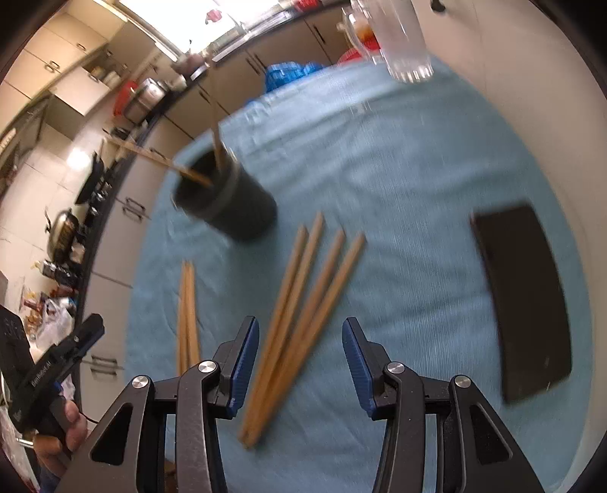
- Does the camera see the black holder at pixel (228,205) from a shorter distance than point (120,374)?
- yes
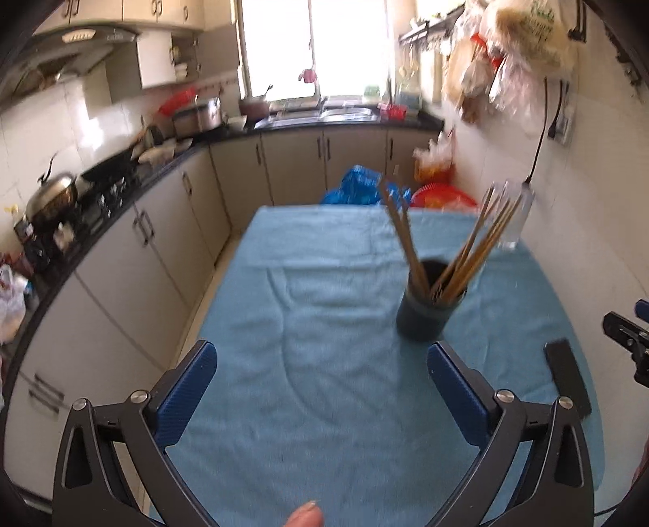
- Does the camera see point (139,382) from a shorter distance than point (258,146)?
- yes
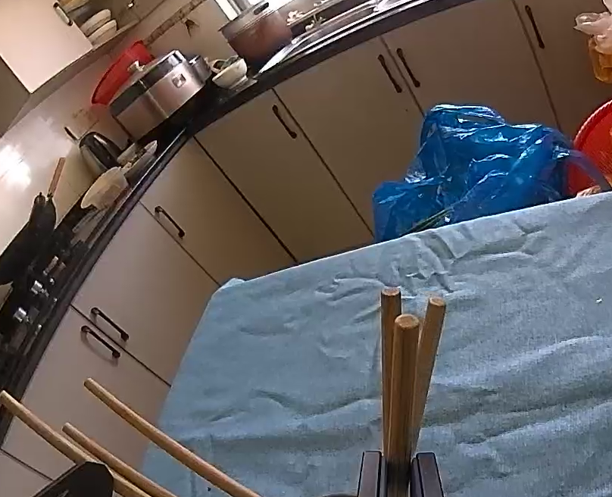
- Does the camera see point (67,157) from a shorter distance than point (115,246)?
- no
